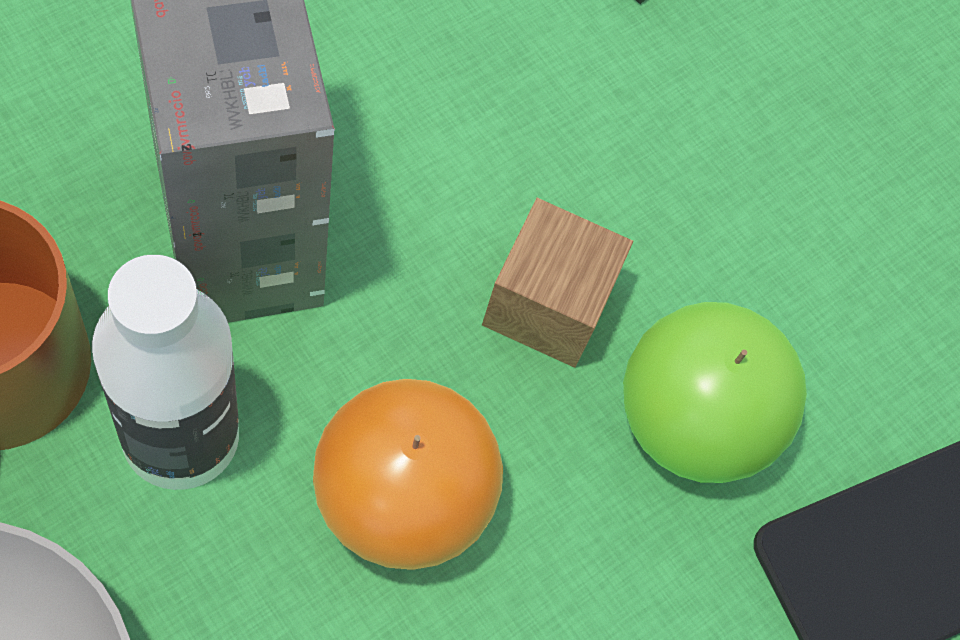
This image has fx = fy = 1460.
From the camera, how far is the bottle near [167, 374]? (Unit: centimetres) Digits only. 52.3
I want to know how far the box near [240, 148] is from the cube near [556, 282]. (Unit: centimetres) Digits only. 17.1
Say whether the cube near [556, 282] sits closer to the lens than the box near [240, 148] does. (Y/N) N.
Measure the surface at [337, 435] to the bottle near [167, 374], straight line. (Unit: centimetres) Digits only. 8.7
